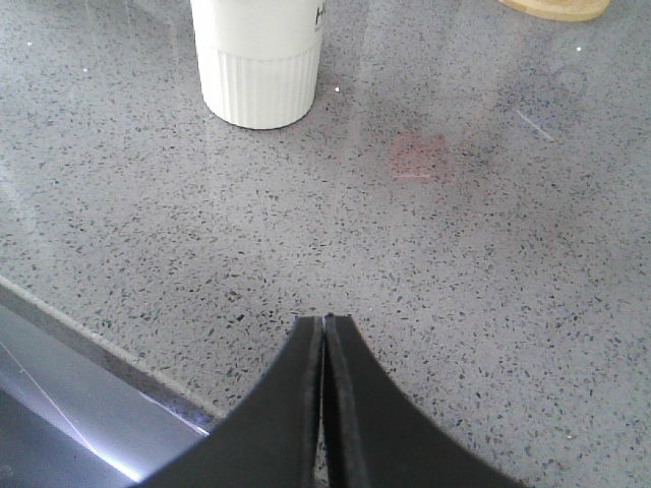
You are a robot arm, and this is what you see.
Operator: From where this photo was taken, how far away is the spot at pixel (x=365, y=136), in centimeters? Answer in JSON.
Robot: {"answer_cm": 31.2}
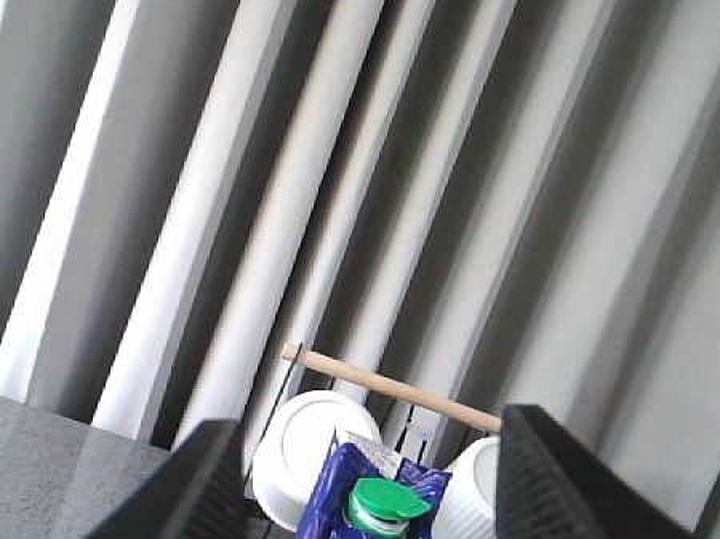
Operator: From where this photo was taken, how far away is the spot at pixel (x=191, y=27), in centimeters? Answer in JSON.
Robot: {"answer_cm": 79.1}
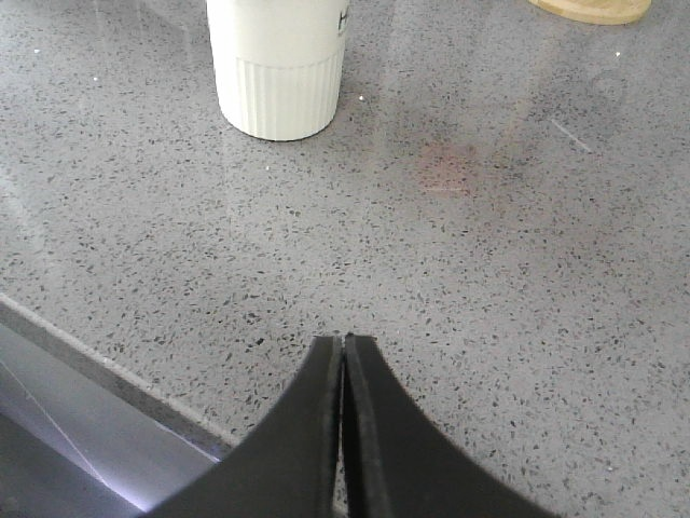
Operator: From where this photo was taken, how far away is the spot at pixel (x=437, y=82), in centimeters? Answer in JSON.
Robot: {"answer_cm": 36.0}
